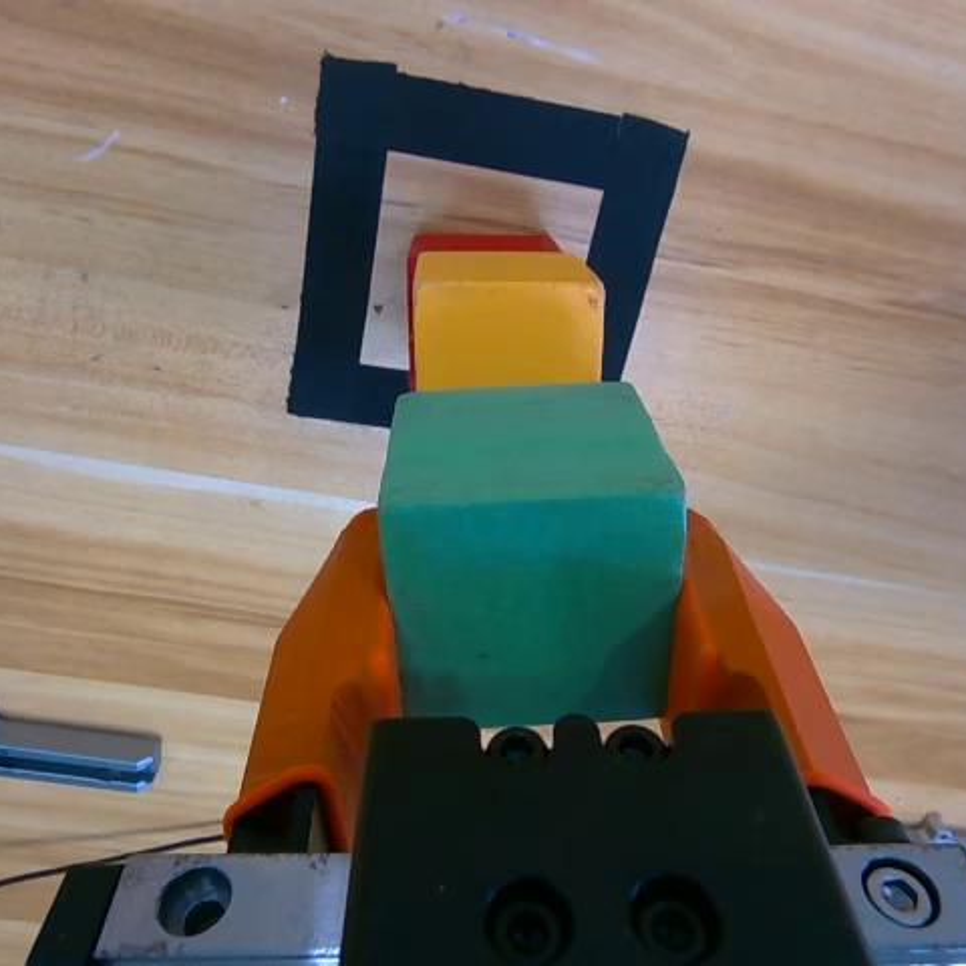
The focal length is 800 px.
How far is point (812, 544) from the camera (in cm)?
27.8
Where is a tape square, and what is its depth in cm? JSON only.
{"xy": [343, 262], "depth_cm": 23.3}
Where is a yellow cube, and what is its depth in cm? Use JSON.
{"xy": [506, 335], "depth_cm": 16.1}
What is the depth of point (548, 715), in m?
0.121
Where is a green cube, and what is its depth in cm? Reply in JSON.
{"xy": [530, 550], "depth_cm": 10.9}
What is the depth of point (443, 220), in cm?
22.9
